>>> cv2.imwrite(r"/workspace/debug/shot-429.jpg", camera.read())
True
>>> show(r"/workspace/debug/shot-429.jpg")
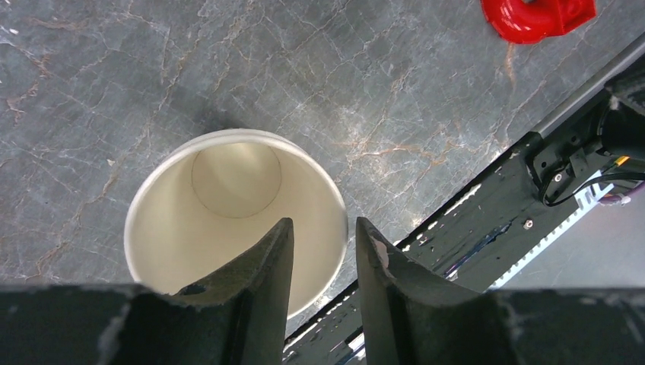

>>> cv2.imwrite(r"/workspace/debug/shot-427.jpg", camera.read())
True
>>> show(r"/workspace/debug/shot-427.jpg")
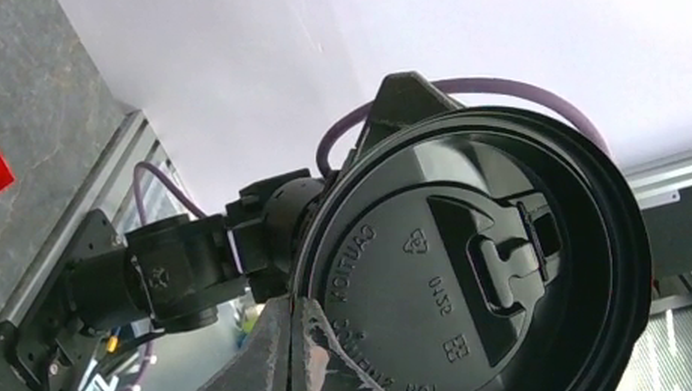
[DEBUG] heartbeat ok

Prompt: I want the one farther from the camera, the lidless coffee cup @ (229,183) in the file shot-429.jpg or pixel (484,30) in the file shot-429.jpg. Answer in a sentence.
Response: It would be pixel (484,30) in the file shot-429.jpg.

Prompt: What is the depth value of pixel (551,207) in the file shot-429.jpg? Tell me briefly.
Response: Somewhere near 13.7 inches.

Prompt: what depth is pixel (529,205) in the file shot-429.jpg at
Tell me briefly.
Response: Roughly 13.4 inches from the viewpoint.

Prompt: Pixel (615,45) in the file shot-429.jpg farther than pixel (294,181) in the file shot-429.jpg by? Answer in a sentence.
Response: Depth difference is 4.4 inches.

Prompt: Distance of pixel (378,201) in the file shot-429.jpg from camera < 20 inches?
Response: yes

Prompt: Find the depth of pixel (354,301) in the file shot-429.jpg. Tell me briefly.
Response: Somewhere near 12.5 inches.

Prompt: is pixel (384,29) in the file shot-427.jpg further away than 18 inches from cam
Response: yes

